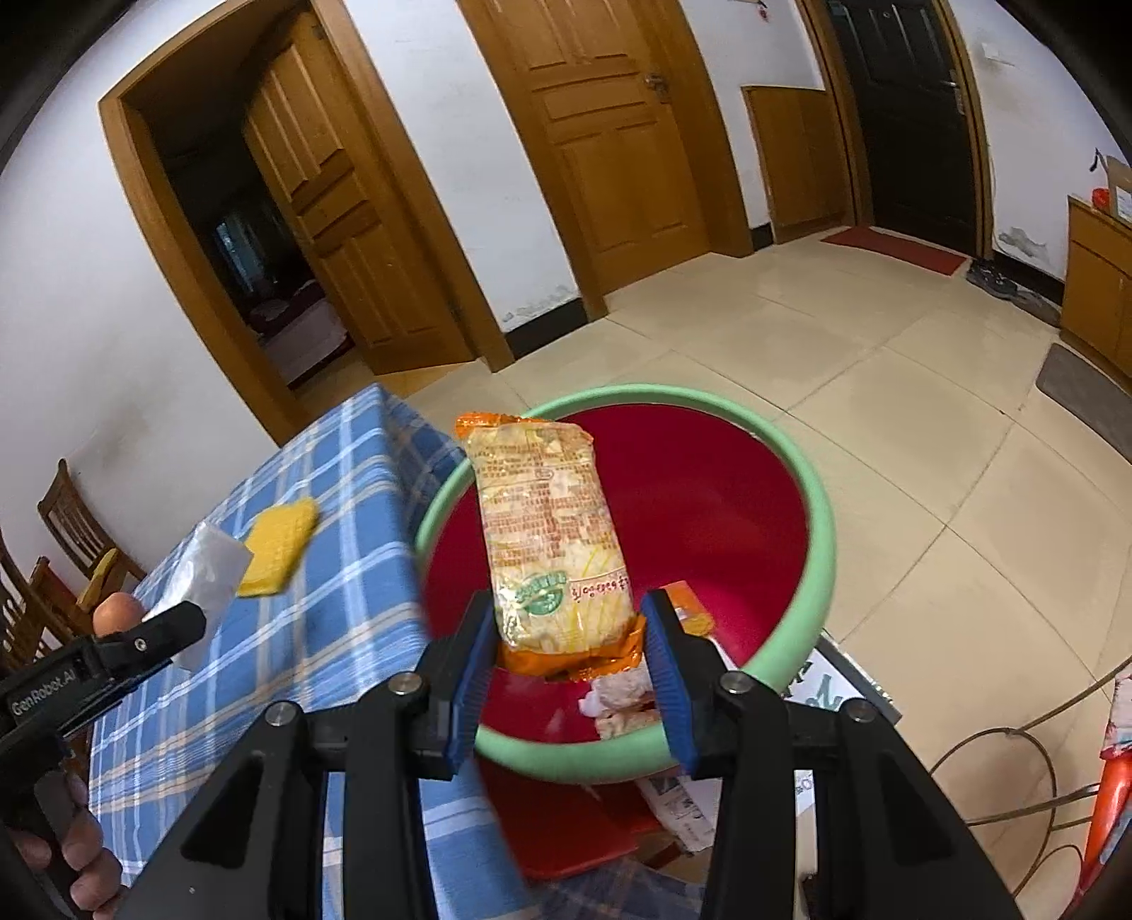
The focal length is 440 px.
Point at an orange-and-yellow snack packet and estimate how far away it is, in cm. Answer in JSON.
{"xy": [550, 545], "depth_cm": 12.5}
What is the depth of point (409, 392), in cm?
186.6
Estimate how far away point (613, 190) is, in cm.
157.5
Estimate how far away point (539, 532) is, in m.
0.13
